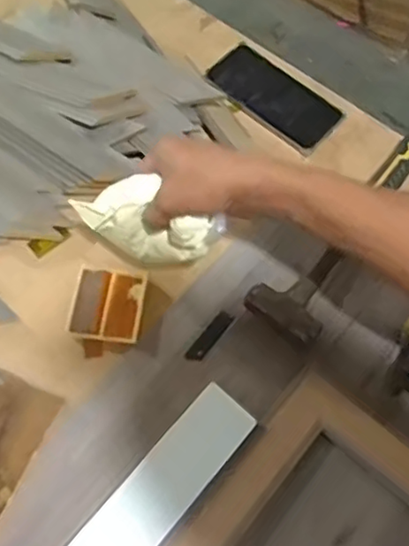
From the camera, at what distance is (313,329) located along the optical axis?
0.58m

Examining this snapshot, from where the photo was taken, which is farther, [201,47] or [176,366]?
[201,47]

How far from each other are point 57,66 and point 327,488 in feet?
1.66

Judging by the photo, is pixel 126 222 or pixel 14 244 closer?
pixel 126 222

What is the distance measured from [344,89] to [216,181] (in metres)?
1.50

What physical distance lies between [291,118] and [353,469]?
14.94 inches

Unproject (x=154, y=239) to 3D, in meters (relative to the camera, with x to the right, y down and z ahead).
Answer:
(-0.044, -0.032, 0.562)

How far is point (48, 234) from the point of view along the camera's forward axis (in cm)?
64.3

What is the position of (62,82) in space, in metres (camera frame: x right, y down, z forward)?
(-0.156, -0.210, 0.674)

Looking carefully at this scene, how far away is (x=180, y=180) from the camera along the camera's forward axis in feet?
1.61

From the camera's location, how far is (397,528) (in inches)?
20.87

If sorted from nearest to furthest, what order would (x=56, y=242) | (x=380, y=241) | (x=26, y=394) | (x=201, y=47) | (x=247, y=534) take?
(x=380, y=241) → (x=247, y=534) → (x=26, y=394) → (x=56, y=242) → (x=201, y=47)

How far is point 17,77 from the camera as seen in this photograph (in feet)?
2.23

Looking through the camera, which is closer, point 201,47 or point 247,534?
point 247,534

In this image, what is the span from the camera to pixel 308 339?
0.58 meters

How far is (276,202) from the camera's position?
0.46 meters

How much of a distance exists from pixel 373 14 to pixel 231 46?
4.109ft

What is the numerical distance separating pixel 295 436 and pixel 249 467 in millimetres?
47

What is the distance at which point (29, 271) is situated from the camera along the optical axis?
2.091ft

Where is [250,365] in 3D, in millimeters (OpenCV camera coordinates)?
(44, 84, 600)

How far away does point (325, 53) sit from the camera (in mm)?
1812

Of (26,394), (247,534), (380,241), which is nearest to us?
(380,241)

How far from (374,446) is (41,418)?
0.29 m
